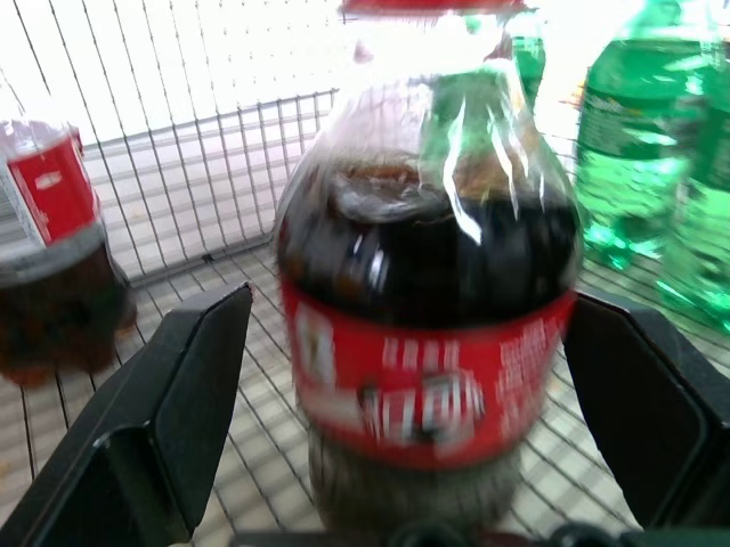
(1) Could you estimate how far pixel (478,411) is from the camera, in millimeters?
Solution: approximately 79 mm
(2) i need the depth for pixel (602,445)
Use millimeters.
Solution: approximately 83 mm
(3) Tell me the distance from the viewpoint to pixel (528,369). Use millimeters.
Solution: approximately 80 mm
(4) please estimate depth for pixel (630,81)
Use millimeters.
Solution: approximately 215 mm
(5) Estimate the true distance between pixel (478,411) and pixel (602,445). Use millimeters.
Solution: approximately 26 mm
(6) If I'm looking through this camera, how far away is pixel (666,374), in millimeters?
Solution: approximately 67 mm
